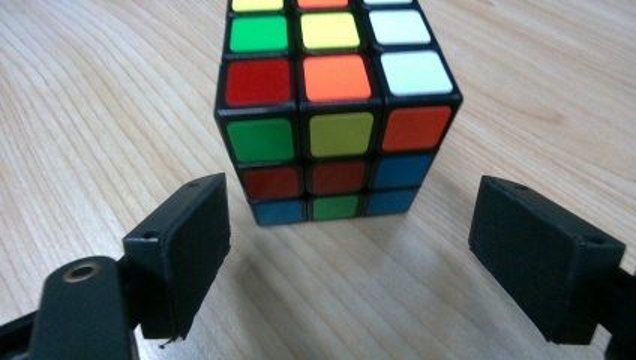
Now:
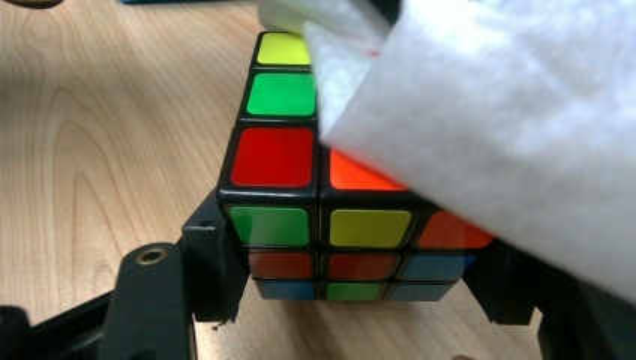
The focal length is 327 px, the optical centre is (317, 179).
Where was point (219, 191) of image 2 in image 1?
on the gripper
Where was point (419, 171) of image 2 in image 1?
moved
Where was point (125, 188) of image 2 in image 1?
out of view
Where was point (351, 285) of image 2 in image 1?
on the gripper
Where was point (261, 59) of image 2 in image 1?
moved
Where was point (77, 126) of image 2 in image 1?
out of view
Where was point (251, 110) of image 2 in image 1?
moved
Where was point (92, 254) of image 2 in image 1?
out of view
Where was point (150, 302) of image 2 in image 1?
on the gripper
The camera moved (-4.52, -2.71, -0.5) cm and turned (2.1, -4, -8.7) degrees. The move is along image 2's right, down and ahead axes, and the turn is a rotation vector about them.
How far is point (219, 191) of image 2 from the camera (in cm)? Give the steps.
Same point in image 1: it moves with the camera, so can't triangulate
Estimated depth ≈ 6.3 cm
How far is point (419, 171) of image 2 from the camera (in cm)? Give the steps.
Same point in image 1: it moved, so can't triangulate
Estimated depth ≈ 6.1 cm
